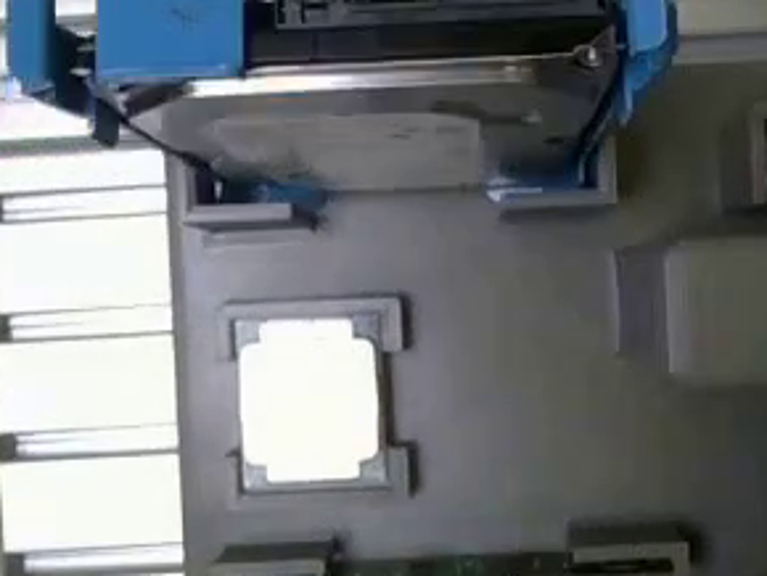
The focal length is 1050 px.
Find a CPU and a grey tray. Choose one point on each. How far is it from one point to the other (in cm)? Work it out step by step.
CPU: pixel (316, 395), depth ≈ 32.2 cm
Grey tray: pixel (691, 527), depth ≈ 33.4 cm
Offset across the image ≈ 12.6 cm
Depth offset = 33.4 - 32.2 = 1.2 cm
Straight-line distance = √(offset across the image² + depth offset²) = √(12.6² + 1.2²) = 12.7 cm
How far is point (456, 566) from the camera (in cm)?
33.2
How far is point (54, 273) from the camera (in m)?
0.344
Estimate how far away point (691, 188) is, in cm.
33.5
